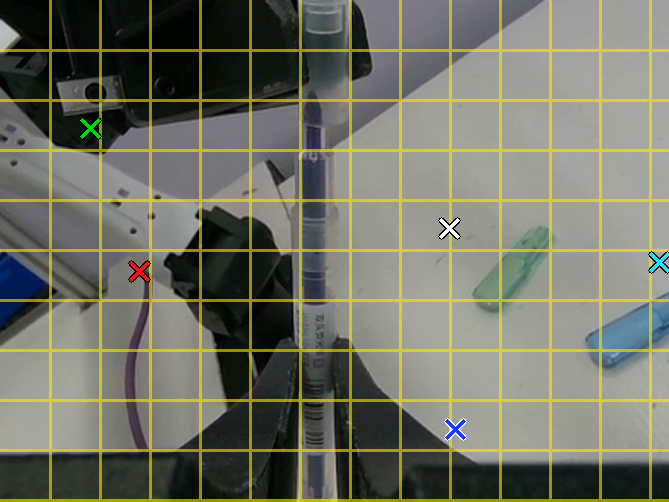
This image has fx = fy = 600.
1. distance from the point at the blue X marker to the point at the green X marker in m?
0.315 m
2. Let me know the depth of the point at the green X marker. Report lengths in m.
0.300 m
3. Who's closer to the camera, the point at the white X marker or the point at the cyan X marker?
The point at the cyan X marker
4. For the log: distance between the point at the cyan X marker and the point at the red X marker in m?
0.599 m
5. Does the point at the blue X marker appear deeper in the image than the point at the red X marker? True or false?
False
